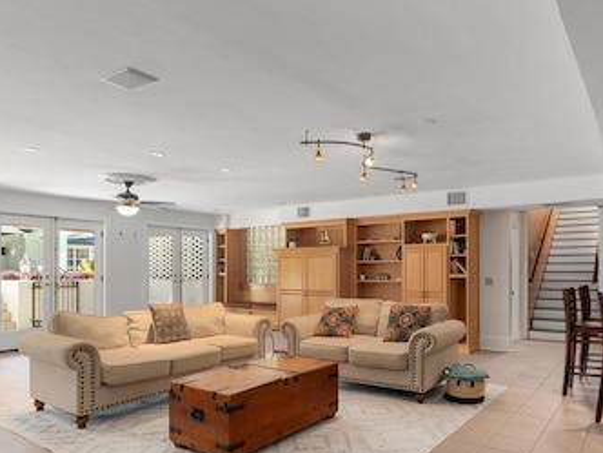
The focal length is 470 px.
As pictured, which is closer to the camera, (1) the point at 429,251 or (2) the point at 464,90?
(2) the point at 464,90

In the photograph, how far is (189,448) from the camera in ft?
11.0

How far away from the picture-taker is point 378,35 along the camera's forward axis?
2.49 metres

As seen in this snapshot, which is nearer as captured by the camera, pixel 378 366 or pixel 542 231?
pixel 378 366

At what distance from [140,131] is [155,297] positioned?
20.8 feet

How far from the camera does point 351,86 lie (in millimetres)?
3160

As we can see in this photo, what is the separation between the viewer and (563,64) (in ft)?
8.81

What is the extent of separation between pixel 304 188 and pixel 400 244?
1.94 metres

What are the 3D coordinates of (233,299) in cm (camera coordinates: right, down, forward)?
(-144, 169, 1073)

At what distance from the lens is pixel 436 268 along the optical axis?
7.07 meters

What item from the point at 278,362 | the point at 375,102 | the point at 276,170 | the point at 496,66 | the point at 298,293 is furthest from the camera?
the point at 298,293

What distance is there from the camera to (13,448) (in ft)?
11.8

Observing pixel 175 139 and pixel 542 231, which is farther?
pixel 542 231

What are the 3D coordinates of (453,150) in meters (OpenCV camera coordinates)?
(1.61, -0.78, 4.75)

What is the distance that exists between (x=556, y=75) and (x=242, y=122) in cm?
240

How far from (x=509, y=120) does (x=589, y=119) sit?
2.13 ft

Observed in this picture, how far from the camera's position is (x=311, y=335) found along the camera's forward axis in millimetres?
5608

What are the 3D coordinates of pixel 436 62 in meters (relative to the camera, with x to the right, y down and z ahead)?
(0.82, -0.95, 2.77)

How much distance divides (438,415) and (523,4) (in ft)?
10.8

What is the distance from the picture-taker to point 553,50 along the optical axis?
98.9 inches

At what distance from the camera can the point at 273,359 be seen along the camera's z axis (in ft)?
14.4

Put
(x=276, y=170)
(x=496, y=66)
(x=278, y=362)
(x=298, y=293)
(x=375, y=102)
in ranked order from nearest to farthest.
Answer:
1. (x=496, y=66)
2. (x=375, y=102)
3. (x=278, y=362)
4. (x=276, y=170)
5. (x=298, y=293)

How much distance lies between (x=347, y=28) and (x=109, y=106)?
212cm
